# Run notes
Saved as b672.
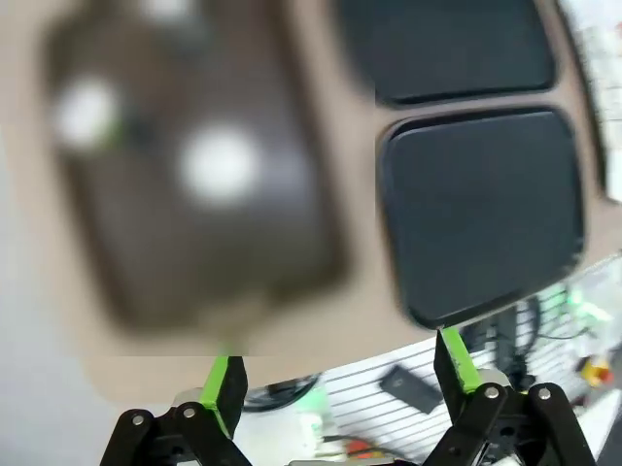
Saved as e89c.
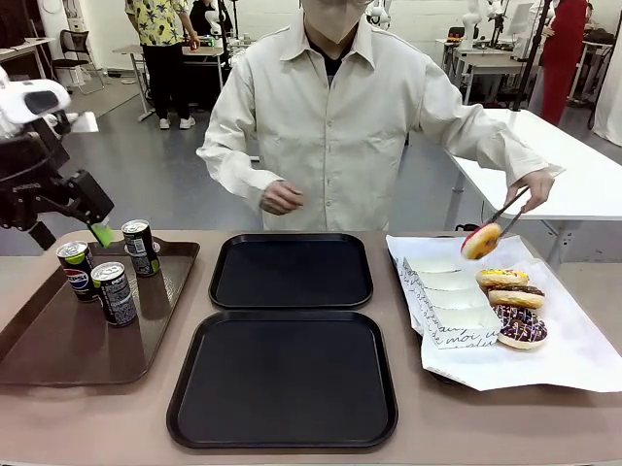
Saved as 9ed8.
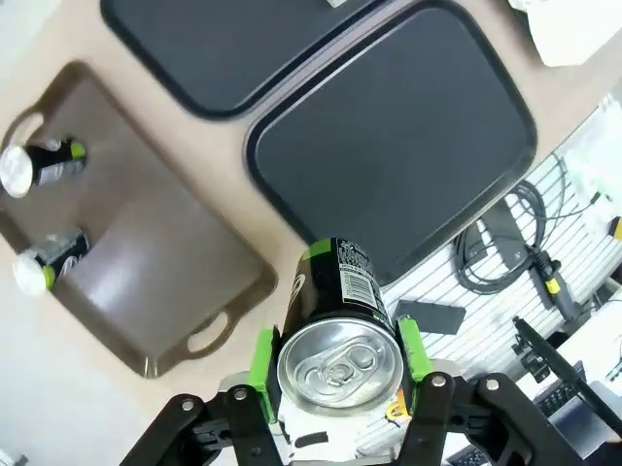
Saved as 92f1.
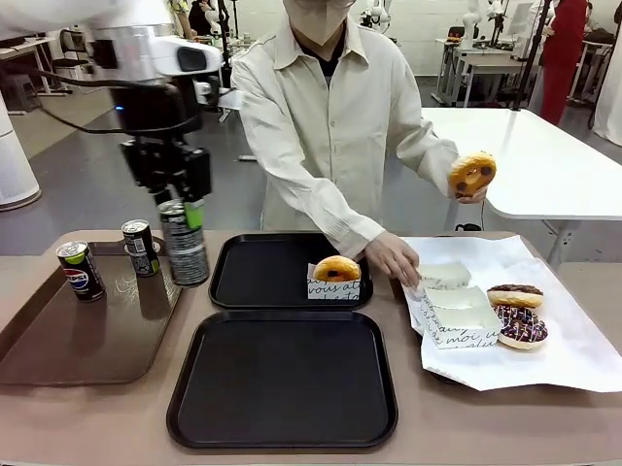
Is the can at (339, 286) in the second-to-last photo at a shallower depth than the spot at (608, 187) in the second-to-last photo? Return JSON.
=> {"answer": true}
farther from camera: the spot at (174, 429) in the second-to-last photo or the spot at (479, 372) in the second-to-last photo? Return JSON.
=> {"answer": "spot at (479, 372) in the second-to-last photo"}
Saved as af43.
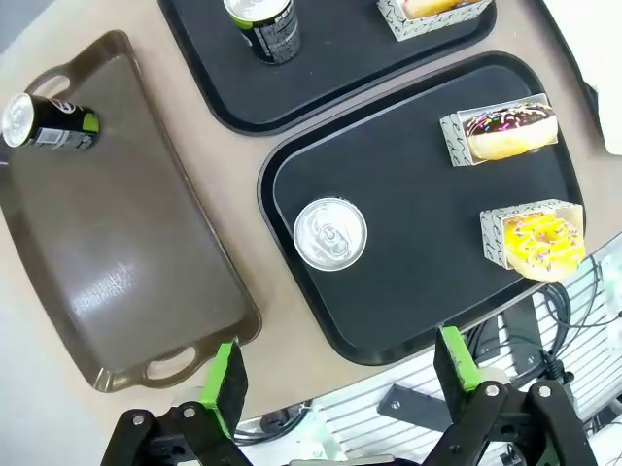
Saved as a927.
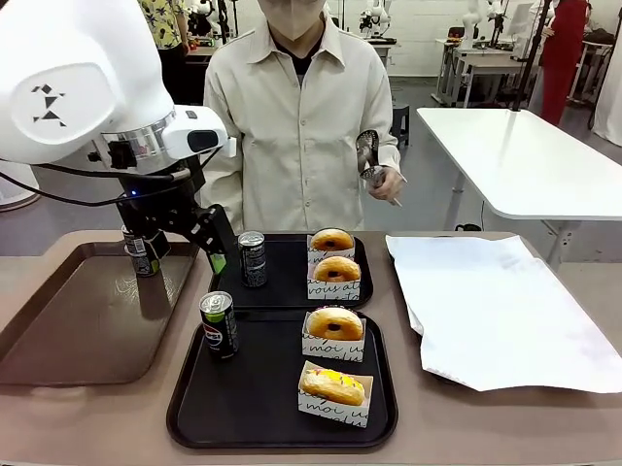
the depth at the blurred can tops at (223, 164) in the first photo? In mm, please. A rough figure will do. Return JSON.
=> {"answer_mm": 348}
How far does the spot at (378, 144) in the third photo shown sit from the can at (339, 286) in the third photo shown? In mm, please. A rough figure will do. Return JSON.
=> {"answer_mm": 294}
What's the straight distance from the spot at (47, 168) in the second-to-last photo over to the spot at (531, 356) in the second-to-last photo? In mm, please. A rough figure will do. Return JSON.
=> {"answer_mm": 833}
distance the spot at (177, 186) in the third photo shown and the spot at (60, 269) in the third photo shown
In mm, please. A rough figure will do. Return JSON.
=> {"answer_mm": 175}
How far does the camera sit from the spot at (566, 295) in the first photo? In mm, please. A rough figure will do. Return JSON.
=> {"answer_mm": 681}
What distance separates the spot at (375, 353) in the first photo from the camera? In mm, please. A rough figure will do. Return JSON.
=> {"answer_mm": 438}
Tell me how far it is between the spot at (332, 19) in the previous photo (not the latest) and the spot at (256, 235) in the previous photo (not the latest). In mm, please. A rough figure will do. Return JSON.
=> {"answer_mm": 245}
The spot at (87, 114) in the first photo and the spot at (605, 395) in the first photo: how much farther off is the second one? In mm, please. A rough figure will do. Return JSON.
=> {"answer_mm": 460}
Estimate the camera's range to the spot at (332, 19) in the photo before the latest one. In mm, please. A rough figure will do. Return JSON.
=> {"answer_mm": 312}
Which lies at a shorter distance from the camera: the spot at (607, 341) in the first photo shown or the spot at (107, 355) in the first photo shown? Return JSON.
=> {"answer": "spot at (107, 355) in the first photo shown"}
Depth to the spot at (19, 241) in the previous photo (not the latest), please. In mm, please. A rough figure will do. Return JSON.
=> {"answer_mm": 355}
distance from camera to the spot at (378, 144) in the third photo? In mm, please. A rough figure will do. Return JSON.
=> {"answer_mm": 401}
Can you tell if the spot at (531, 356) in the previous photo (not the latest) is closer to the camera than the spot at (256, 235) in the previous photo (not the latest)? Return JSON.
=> {"answer": false}
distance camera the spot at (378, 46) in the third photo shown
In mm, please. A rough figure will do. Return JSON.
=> {"answer_mm": 355}
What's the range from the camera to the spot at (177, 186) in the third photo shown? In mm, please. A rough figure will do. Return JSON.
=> {"answer_mm": 394}
